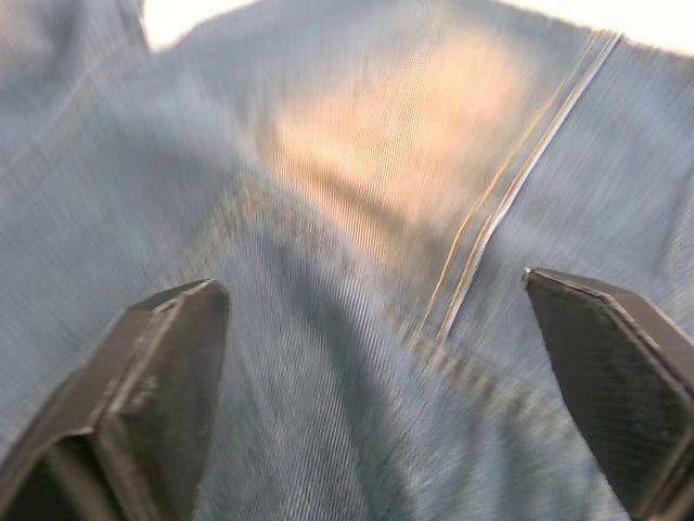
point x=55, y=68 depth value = 7.2 inches
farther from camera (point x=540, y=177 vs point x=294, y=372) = point x=540, y=177
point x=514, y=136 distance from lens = 6.9 inches
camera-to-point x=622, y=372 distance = 2.7 inches
